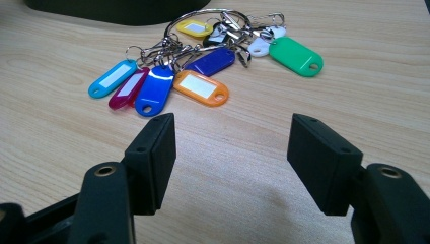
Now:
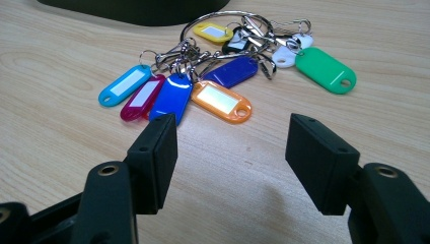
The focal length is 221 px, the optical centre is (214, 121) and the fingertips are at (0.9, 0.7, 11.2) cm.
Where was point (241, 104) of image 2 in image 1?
[219, 89]
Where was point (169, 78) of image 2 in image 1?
[153, 70]
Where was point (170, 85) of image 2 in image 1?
[154, 76]
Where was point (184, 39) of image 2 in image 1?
[167, 35]
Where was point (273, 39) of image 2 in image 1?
[249, 31]
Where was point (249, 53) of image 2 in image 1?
[228, 45]
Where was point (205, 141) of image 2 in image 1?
[185, 123]
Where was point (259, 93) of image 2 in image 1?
[235, 79]
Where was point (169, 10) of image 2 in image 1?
[153, 10]
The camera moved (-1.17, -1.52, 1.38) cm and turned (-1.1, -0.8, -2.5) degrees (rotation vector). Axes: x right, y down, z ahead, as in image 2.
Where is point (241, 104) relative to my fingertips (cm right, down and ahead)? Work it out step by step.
In image 1: (219, 89)
Lens distortion: small
With the camera's turn undone = (219, 89) rotated by (1.1, 0.8, 2.5) degrees = (224, 85)
Disparity in y = 85 - 104 = -19 px
Pixels from centre = 85 - 121 = -36 px
Depth = (focal length * move down - pixels from centre * move ahead) / disparity = (221 * (-1.52) - (-36) * 1.38) / (-19) = (-335.92 - (-49.68)) / (-19) = -286.24 / (-19) = 15.1 cm
Right of the camera = (x - centre x) * depth / focal length = (241 - 214) * 15.1 / 221 = 1.8 cm
Down from the camera = (y - centre y) * depth / focal length = (104 - 121) * 15.1 / 221 = -1.2 cm
From the fingertips = (right, down, depth) - fingertips = (1.8, -1.2, 15.1) - (0.9, 0.7, 11.2) = (0.9, -1.9, 3.9) cm
Is that point where the fingertips would close? no
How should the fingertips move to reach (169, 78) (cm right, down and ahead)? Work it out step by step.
In image 1: (153, 70)
Lens distortion: small
With the camera's turn undone = (153, 70) rotated by (1.1, 0.8, 2.5) degrees = (158, 63)
Disparity in y = 63 - 78 = -15 px
Pixels from centre = 63 - 121 = -58 px
Depth = (focal length * move down - pixels from centre * move ahead) / disparity = (221 * (-1.52) - (-58) * 1.38) / (-15) = (-335.92 - (-80.04)) / (-15) = -255.88 / (-15) = 17.1 cm
Right of the camera = (x - centre x) * depth / focal length = (169 - 214) * 17.1 / 221 = -3.5 cm
Down from the camera = (y - centre y) * depth / focal length = (78 - 121) * 17.1 / 221 = -3.3 cm
From the fingertips = (right, down, depth) - fingertips = (-3.5, -3.3, 17.1) - (0.9, 0.7, 11.2) = (-4.4, -4.0, 5.9) cm
Is that point where the fingertips would close? no
